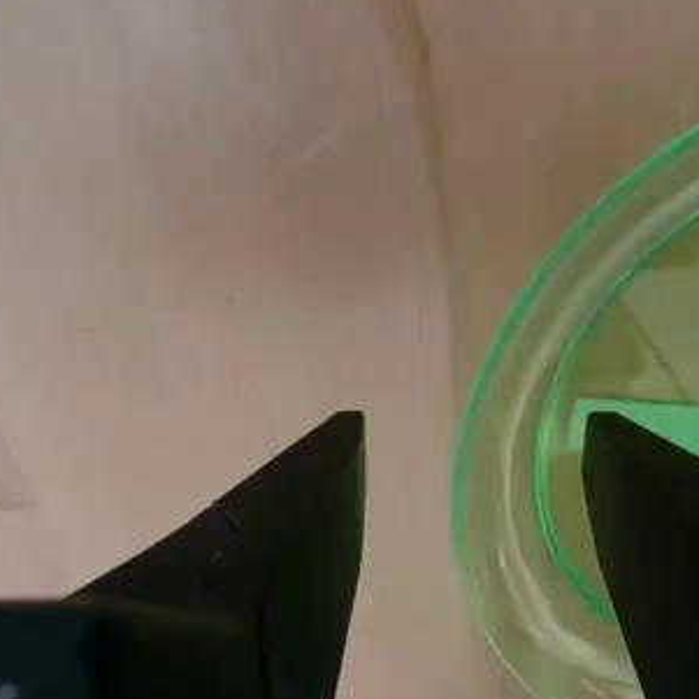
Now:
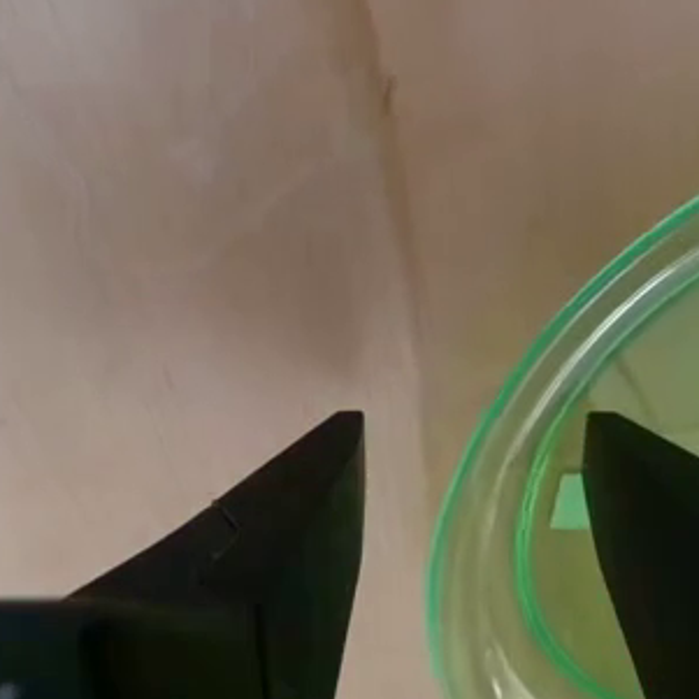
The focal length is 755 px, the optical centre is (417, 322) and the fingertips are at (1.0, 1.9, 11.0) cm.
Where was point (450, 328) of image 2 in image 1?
[471, 256]
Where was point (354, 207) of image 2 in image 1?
[394, 145]
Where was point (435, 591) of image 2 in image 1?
[458, 511]
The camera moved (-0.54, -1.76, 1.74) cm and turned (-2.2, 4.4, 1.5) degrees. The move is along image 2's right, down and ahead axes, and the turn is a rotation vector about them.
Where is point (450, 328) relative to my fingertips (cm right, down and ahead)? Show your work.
In image 1: (471, 256)
Lens distortion: small
With the camera's turn undone = (471, 256) rotated by (2.2, -4.4, -1.5) degrees = (411, 226)
Shift in y = 226 - 328 = -102 px
Pixels from centre = 226 - 322 = -96 px
Depth = (focal length * move down - pixels from centre * move ahead) / shift = (755 * (-1.76) - (-96) * 1.74) / (-102) = (-1328.8 - (-167.04)) / (-102) = -1161.76 / (-102) = 11.4 cm
Right of the camera = (x - centre x) * depth / focal length = (450 - 417) * 11.4 / 755 = 0.5 cm
Down from the camera = (y - centre y) * depth / focal length = (328 - 322) * 11.4 / 755 = 0.1 cm
Offset = (right, down, depth) - fingertips = (0.5, 0.1, 11.4) - (1.0, 1.9, 11.0) = (-0.5, -1.8, 0.4) cm
Would closing now pinch that exact spot? maybe
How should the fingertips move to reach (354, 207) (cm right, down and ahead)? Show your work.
In image 1: (394, 145)
Lens distortion: small
With the camera's turn undone = (394, 145) rotated by (2.2, -4.4, -1.5) degrees = (330, 114)
Shift in y = 114 - 207 = -93 px
Pixels from centre = 114 - 322 = -208 px
Depth = (focal length * move down - pixels from centre * move ahead) / shift = (755 * (-1.76) - (-208) * 1.74) / (-93) = (-1328.8 - (-361.92)) / (-93) = -966.88 / (-93) = 10.4 cm
Right of the camera = (x - centre x) * depth / focal length = (354 - 417) * 10.4 / 755 = -0.9 cm
Down from the camera = (y - centre y) * depth / focal length = (207 - 322) * 10.4 / 755 = -1.6 cm
Offset = (right, down, depth) - fingertips = (-0.9, -1.6, 10.4) - (1.0, 1.9, 11.0) = (-1.9, -3.5, -0.6) cm
Would closing now pinch that exact spot? no
